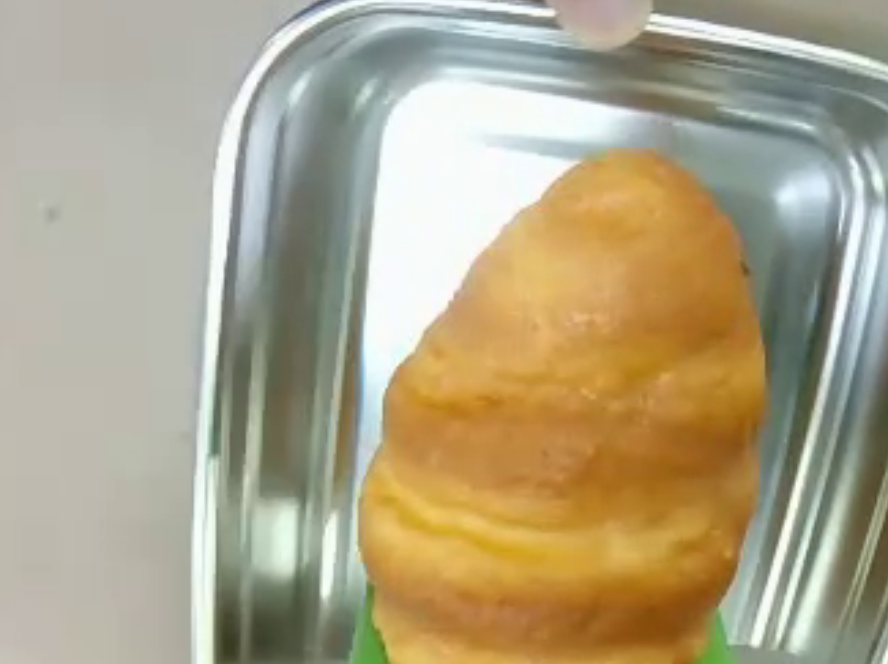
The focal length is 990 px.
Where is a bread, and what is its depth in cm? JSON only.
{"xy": [561, 485], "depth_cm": 10.2}
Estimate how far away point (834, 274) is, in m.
0.199
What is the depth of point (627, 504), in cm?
10.3
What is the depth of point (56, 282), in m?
0.224
